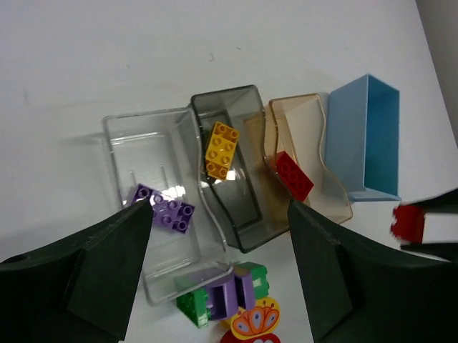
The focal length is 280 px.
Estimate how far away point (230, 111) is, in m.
0.354
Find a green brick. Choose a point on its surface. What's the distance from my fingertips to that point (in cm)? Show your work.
Where the fingertips would meet: at (219, 206), depth ≈ 14.9 cm
Green brick: at (191, 304), depth ≈ 25.4 cm
Forward = object depth - fingertip depth = 25.4 - 14.9 = 10.5 cm
Right of the fingertips ≈ -3.0 cm
Down from the fingertips ≈ 10.2 cm
Straight-line distance = sqrt(forward^2 + right^2 + down^2) = sqrt(10.5^2 + (-3.0)^2 + 10.2^2) = 14.9 cm
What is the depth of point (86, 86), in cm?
28.3
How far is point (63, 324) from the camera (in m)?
0.073
